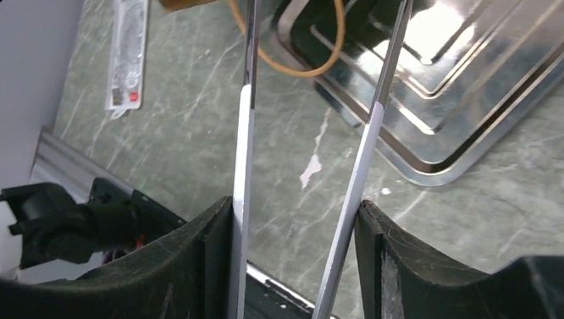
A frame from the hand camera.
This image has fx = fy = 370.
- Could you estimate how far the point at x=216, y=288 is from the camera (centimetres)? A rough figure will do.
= 12
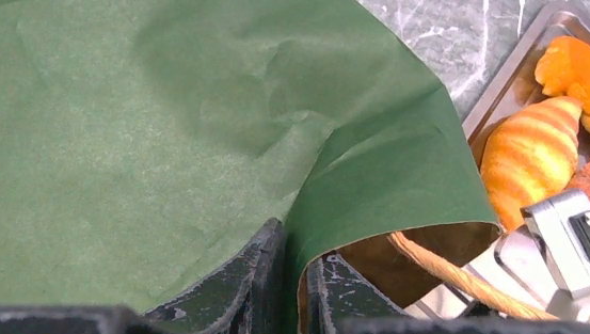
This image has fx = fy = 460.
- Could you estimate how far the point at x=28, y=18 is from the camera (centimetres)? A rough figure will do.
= 27
